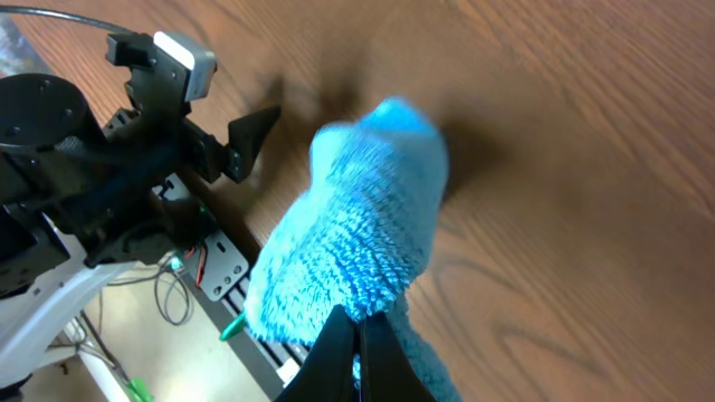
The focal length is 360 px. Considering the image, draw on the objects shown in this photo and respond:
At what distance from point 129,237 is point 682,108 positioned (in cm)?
55.1

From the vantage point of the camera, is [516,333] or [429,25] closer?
[516,333]

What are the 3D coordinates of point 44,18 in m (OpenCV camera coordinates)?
(-0.505, -0.295, 0.586)

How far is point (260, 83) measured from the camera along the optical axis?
0.48m

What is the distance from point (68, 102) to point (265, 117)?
159 millimetres

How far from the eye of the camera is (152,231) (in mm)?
341

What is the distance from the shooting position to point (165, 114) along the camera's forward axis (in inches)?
12.17

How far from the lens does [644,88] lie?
1.228ft

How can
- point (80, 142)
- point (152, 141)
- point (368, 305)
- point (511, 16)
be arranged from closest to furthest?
point (368, 305) < point (80, 142) < point (152, 141) < point (511, 16)

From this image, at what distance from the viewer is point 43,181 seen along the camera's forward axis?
0.781 feet

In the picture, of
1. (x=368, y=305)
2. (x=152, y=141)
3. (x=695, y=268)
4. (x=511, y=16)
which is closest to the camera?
(x=368, y=305)

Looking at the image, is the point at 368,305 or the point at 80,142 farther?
the point at 80,142

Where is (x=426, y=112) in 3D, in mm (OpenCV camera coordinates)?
(85, -103, 427)

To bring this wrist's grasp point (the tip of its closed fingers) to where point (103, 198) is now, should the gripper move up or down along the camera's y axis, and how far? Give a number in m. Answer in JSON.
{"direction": "up", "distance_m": 0.036}

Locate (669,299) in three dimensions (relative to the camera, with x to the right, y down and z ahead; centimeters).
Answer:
(31.3, 10.0, 35.6)

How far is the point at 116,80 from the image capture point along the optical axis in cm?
54.0

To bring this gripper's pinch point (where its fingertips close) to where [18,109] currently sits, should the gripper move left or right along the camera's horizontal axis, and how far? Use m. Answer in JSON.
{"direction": "left", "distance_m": 0.201}

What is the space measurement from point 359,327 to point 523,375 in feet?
1.26

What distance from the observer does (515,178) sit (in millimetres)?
399

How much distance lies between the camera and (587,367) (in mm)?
369

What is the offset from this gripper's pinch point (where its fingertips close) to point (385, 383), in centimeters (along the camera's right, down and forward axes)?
(0.5, -0.6, -3.8)

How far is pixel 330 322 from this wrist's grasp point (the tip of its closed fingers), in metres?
0.02

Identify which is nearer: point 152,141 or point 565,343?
point 152,141

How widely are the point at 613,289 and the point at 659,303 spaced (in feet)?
0.14

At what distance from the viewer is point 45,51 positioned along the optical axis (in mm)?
580

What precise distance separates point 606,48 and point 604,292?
258 millimetres
